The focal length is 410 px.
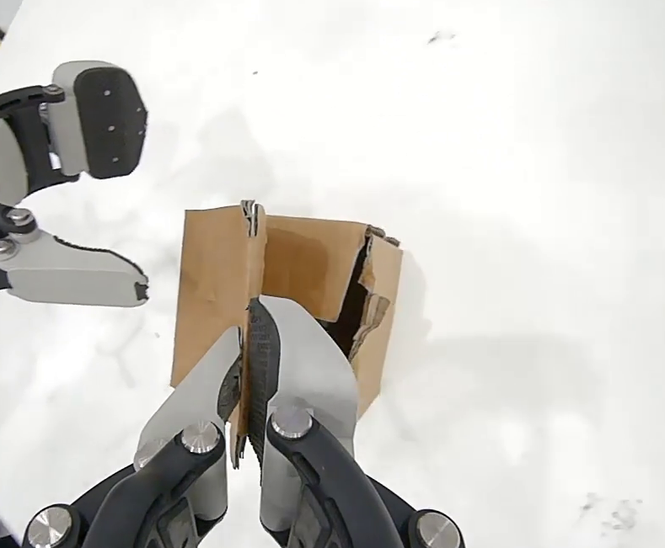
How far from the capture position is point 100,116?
19.5 centimetres

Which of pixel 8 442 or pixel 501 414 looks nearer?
pixel 501 414

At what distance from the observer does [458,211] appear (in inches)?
9.46

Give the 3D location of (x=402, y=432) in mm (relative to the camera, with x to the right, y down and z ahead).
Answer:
(34, 90, 224)

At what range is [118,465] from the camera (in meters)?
0.256

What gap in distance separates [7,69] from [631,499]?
57.0 cm

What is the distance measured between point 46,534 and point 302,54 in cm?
29.2

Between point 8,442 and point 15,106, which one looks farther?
point 8,442

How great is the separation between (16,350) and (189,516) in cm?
33.0

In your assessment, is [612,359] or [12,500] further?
[12,500]

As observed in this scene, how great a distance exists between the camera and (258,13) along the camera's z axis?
294mm

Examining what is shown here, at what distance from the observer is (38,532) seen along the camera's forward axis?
5.8cm

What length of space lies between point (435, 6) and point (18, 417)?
0.426 meters

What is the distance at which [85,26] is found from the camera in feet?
1.102

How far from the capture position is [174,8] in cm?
31.4

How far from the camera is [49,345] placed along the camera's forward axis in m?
0.289

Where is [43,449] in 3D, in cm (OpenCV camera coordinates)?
(-23.5, 14.2, 27.2)
